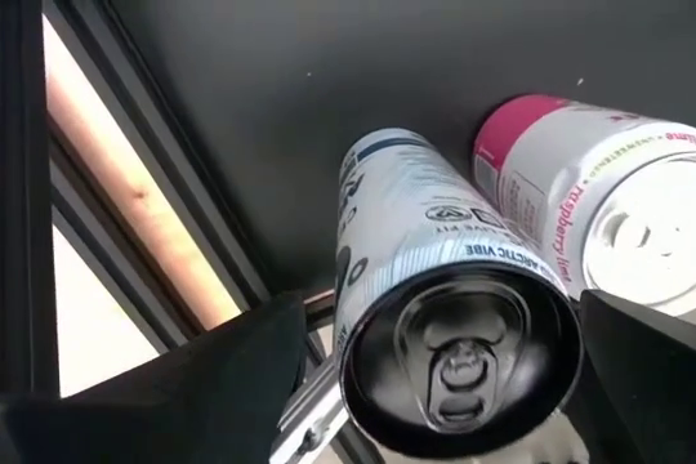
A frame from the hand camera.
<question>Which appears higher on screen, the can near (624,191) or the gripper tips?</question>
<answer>the can near (624,191)</answer>
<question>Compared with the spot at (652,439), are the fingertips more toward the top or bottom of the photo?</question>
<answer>top</answer>
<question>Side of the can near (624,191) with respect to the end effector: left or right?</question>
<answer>right</answer>
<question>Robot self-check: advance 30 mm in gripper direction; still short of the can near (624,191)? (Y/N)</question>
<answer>N</answer>
